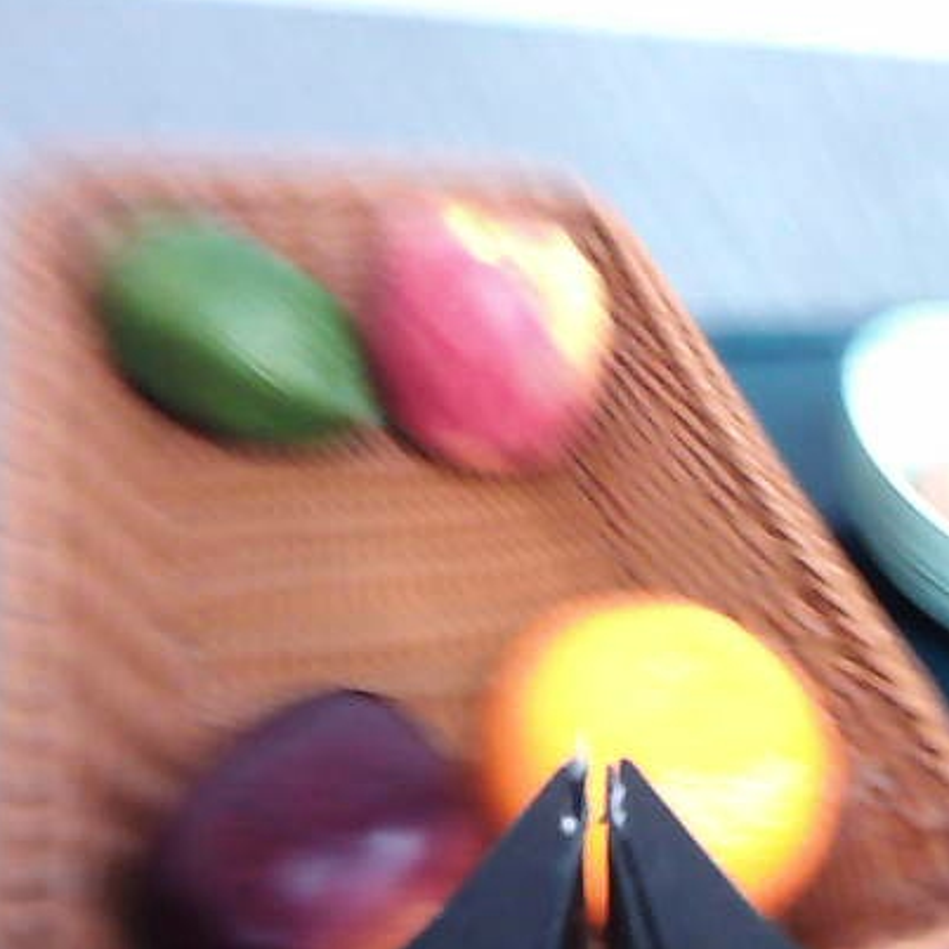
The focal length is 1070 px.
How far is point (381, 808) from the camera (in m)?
0.197
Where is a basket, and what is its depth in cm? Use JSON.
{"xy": [185, 579], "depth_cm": 29.9}
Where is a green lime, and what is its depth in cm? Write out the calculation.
Location: (232, 338)
Edge pixels: (107, 263), (375, 424)
Size in the image = √((375 − 107)² + (424 − 263)²) = 313 px
Real size ≈ 9.1 cm
Distance = focal length × real size ÷ size in the image = 1070 × 9.1 ÷ 313 = 31.1 cm
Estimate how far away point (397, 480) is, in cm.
34.6
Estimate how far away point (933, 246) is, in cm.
57.8
